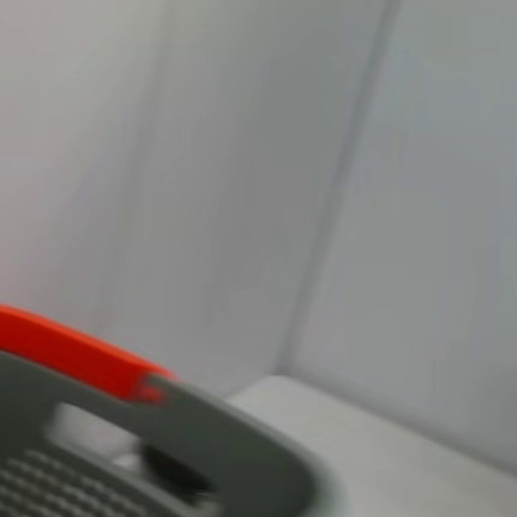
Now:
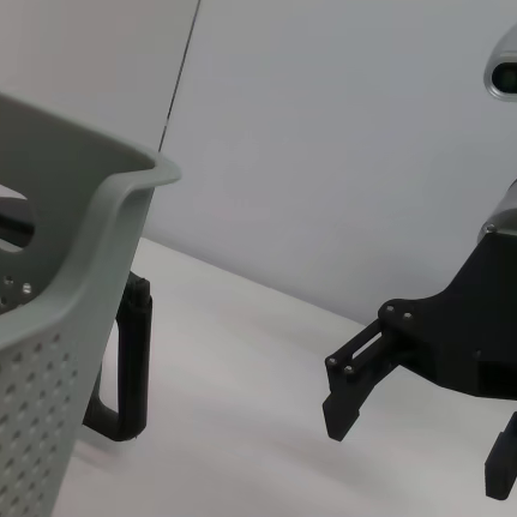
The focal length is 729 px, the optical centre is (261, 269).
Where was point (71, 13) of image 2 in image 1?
[230, 212]
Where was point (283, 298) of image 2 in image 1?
[426, 444]
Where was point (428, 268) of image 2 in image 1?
out of view
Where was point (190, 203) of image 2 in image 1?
[332, 345]
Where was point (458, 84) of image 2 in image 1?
out of view
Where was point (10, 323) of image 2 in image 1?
out of view
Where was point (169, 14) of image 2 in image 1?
[312, 183]
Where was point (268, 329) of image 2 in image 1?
[413, 488]
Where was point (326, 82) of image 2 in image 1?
[463, 235]
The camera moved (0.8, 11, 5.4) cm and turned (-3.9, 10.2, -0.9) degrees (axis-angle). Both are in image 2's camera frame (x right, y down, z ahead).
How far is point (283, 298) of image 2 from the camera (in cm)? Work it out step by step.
In image 1: (426, 444)
Lens distortion: small
Without the rotation = (426, 444) rotated by (3.9, -10.2, 0.9) degrees = (290, 390)
Parallax in y = 390 - 298 = 92 px
Pixels from centre = 390 - 269 = 121 px
Depth = (focal length * move down - pixels from centre * move ahead) / parallax = (729 * 11 - 121 * 5.4) / 92 = (8019 - 653.4) / 92 = 7365.6 / 92 = 80.1 cm
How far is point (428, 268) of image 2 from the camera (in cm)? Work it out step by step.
In image 1: out of view, so can't triangulate
Depth by eye: about 79.5 cm
